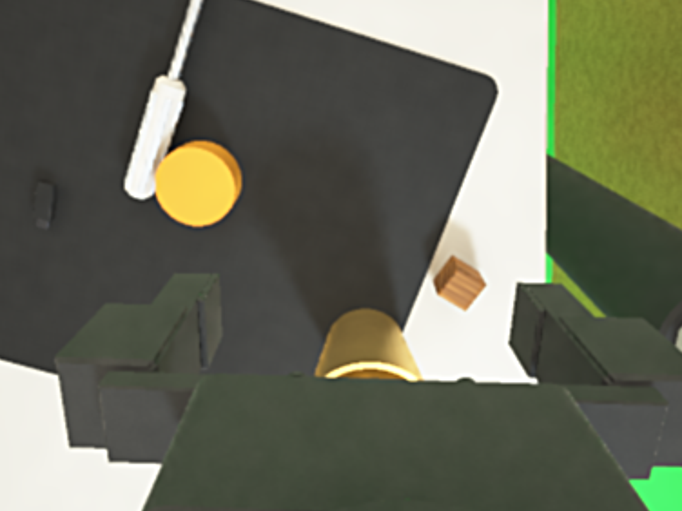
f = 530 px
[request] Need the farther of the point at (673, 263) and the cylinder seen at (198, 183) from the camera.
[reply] Probably the point at (673, 263).
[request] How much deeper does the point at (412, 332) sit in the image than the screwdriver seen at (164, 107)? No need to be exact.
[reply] It's 8 cm deeper.
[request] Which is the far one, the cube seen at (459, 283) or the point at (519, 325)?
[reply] It's the cube seen at (459, 283).
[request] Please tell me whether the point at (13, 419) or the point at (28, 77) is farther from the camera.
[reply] The point at (13, 419), it's more distant.
